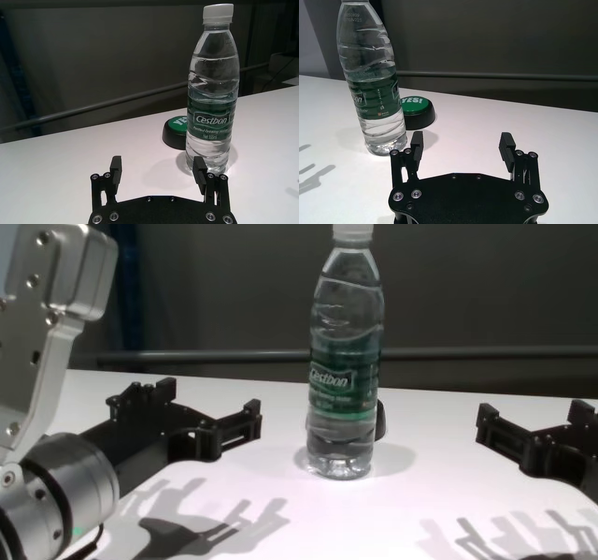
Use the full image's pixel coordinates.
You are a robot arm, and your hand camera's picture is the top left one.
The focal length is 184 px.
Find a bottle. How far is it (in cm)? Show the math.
Position in the image: (213, 88)
Edges: (188, 88), (238, 89)
Size in the image = √((238 − 188)² + (89 − 88)²) = 50 px
Physical size ≈ 6.1 cm
Depth = focal length × physical size ÷ size in the image = 184 × 6.1 ÷ 50 = 22.4 cm
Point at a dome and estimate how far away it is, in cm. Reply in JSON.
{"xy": [176, 132], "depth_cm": 33.2}
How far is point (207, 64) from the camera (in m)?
0.213
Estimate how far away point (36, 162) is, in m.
0.329
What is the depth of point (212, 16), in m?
0.197
